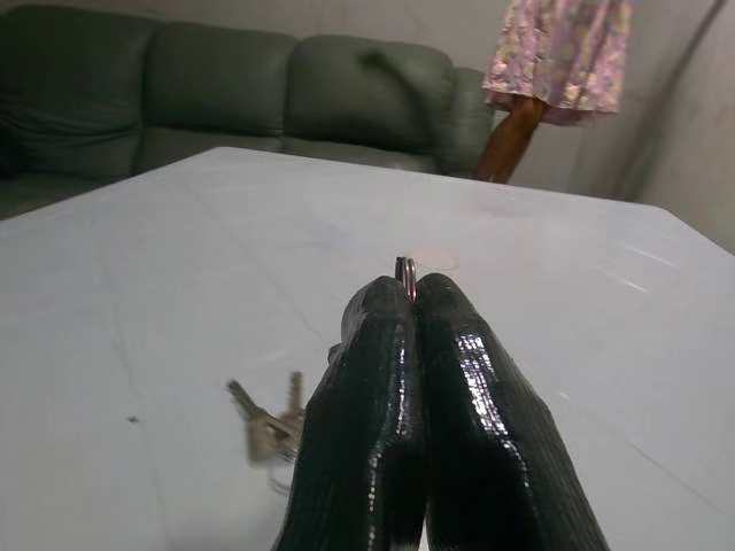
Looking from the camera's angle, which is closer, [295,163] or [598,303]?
[598,303]

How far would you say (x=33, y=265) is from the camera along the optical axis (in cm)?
35.1

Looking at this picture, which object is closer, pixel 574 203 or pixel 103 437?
pixel 103 437

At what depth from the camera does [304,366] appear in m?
0.27

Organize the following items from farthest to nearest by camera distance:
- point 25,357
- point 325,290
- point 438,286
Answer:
point 325,290 → point 25,357 → point 438,286

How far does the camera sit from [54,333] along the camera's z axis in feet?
0.91

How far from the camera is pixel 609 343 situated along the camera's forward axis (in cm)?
34.6

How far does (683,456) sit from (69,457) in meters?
0.30

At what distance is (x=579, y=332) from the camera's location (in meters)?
0.36

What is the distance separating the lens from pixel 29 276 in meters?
0.34

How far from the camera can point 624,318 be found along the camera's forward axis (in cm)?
38.6

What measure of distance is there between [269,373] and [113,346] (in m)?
0.10

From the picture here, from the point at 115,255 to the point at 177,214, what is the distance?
0.12 m

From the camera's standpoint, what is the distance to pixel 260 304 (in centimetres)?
33.5

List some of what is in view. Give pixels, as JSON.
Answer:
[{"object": "thin metal ring", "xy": [405, 271]}]

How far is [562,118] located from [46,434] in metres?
1.12

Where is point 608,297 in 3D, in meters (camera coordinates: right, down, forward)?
(0.223, 0.024, 0.421)

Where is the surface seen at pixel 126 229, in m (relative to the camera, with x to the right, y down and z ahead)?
(-0.224, -0.040, 0.437)
